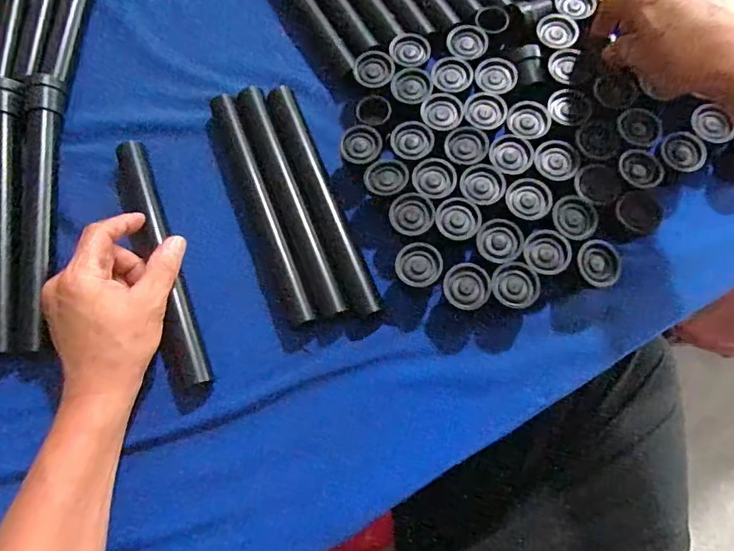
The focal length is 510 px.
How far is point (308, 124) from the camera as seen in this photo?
44.4cm

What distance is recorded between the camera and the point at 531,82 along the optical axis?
430 mm

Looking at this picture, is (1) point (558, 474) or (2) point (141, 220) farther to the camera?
(1) point (558, 474)

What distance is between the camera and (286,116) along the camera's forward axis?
0.445 meters

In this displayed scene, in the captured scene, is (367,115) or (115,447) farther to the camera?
(367,115)

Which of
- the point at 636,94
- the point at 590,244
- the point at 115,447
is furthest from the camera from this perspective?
the point at 636,94

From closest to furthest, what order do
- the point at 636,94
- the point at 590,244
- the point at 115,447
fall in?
the point at 115,447
the point at 590,244
the point at 636,94

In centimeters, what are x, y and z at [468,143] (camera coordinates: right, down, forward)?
(8.3, -10.8, 41.6)

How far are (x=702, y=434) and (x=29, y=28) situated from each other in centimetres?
126.6

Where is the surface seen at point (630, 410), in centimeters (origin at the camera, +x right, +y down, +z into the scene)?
(24.2, 12.4, 46.6)

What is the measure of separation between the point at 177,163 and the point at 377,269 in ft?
0.661

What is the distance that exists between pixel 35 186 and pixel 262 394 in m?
0.263

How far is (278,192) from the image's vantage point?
0.425 metres

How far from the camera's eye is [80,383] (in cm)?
34.3

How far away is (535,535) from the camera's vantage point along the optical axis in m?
0.442

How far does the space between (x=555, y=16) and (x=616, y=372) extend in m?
0.328

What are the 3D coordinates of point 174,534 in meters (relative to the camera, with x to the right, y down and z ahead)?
(-0.139, 0.188, 0.367)

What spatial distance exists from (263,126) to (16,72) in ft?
0.767

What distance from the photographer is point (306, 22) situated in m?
0.476

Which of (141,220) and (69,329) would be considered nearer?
(69,329)

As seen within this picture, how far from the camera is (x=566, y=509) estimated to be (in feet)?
1.470

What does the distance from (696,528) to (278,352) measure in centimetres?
100.6

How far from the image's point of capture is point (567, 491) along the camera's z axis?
0.453 meters
